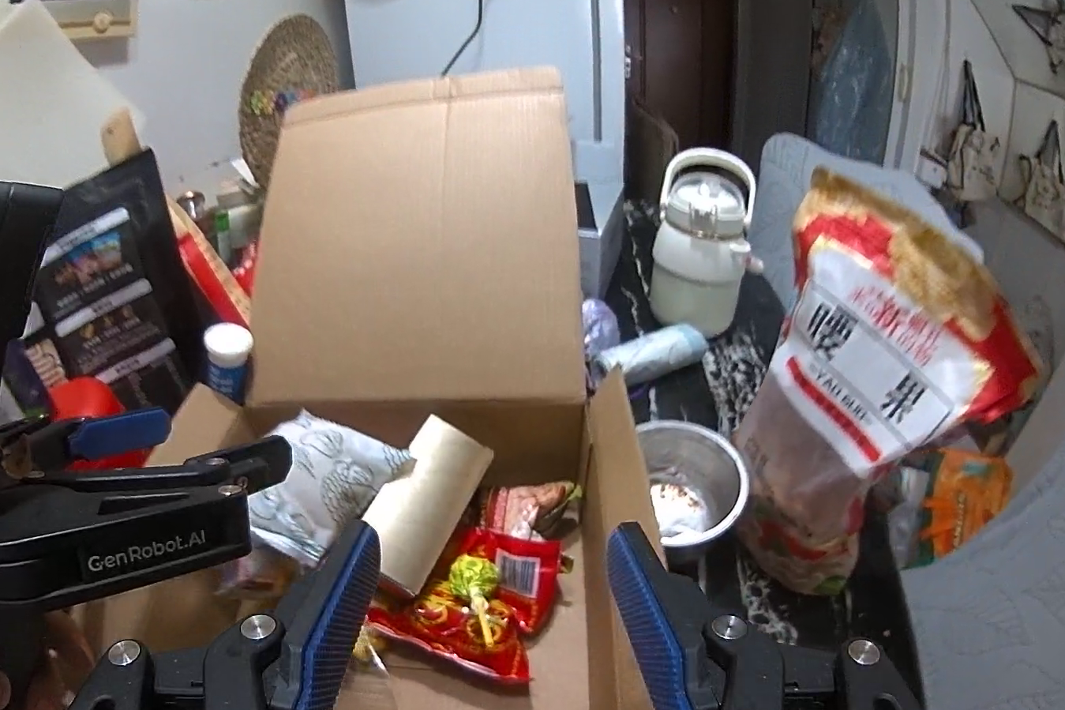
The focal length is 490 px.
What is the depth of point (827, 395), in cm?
21.4
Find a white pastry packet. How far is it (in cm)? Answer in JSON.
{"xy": [323, 478], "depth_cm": 23.3}
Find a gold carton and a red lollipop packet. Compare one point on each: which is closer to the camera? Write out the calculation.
Gold carton: at (433, 494), depth ~ 26.8 cm
Red lollipop packet: at (481, 597), depth ~ 24.0 cm
Compare the depths: 24.0 < 26.8
Closer: red lollipop packet
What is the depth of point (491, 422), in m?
0.309
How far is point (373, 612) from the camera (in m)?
0.249
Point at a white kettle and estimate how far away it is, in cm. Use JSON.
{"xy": [698, 257], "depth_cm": 42.3}
